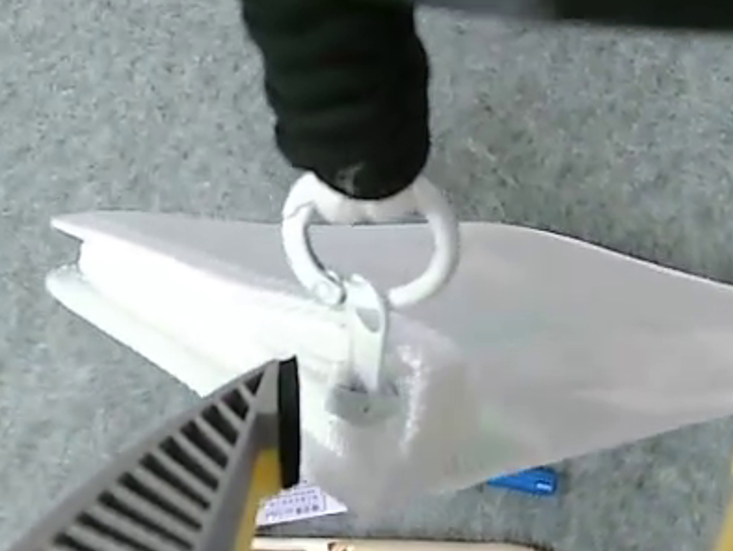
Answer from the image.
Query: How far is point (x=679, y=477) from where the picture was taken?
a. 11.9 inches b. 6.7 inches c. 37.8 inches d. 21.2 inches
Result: a. 11.9 inches
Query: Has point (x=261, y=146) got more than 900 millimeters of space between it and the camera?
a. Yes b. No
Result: b. No
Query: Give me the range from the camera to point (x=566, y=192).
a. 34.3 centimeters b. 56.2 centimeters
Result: a. 34.3 centimeters
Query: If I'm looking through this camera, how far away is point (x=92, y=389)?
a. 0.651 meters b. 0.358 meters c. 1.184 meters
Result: b. 0.358 meters
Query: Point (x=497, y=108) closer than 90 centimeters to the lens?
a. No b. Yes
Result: b. Yes
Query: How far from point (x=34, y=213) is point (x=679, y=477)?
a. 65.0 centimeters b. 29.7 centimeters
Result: b. 29.7 centimeters
